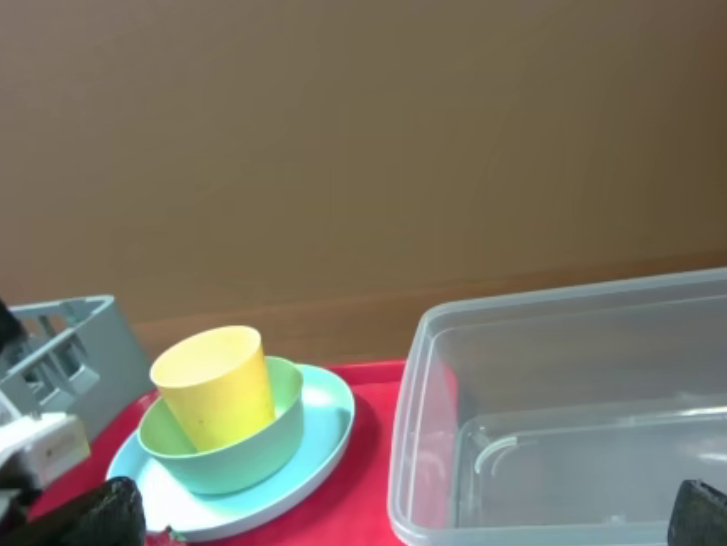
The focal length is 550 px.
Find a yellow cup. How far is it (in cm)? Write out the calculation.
Position in the image: (210, 373)
Opposite edges: (169, 405), (265, 369)
Apparent span = √((265 - 169)² + (405 - 369)²) = 103 px
Real span ≈ 6.4 cm
Depth = focal length × real span / apparent span = 550 × 6.4 / 103 = 34.2 cm
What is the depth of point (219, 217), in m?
0.634
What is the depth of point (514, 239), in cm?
60.0
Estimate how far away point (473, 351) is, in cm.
35.4
